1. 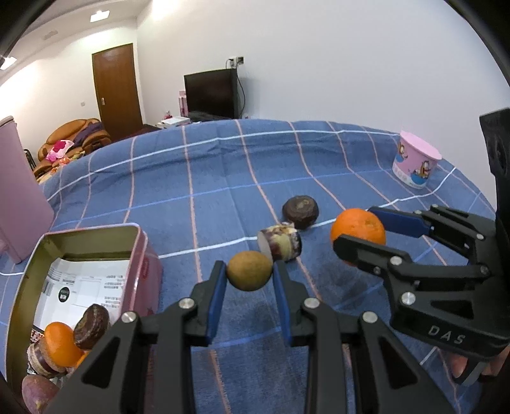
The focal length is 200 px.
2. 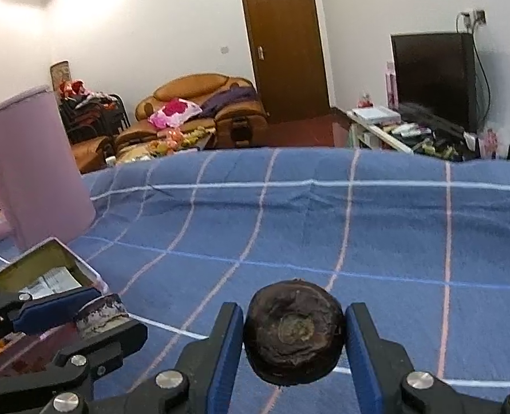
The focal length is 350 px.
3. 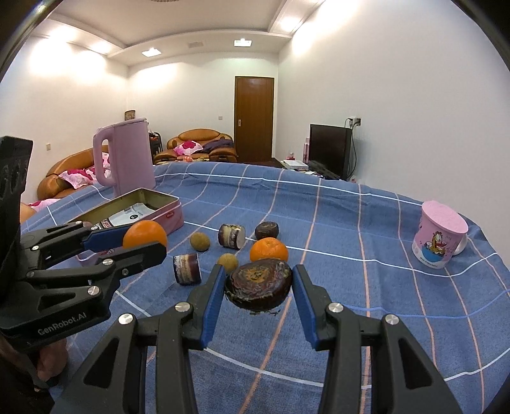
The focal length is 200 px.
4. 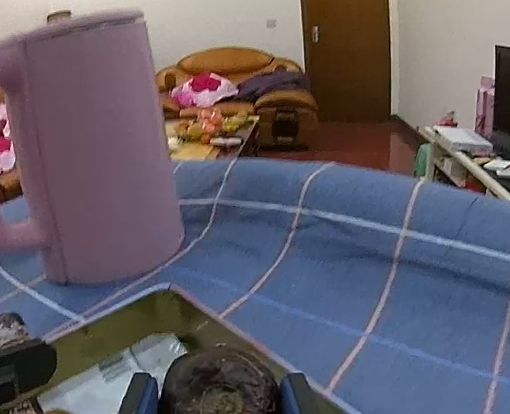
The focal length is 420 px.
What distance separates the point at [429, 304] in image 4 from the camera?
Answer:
0.263 m
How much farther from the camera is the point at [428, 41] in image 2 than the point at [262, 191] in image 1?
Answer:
1.169 m
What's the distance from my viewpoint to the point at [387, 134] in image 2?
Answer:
1.713 m
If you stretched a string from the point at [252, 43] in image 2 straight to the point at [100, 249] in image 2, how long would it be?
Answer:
4.173 m
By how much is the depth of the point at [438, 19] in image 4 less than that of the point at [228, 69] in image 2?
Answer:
1.300 m
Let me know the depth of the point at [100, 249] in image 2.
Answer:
0.393 m
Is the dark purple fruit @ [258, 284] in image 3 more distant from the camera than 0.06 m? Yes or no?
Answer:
yes
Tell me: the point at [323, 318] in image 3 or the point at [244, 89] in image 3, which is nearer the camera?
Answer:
the point at [323, 318] in image 3
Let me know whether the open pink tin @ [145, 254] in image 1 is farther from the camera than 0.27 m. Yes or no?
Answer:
no
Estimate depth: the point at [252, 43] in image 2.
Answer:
4.016 m
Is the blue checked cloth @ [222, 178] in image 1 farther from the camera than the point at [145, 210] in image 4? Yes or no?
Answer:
no
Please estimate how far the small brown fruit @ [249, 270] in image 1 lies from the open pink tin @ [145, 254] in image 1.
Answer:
0.079 m
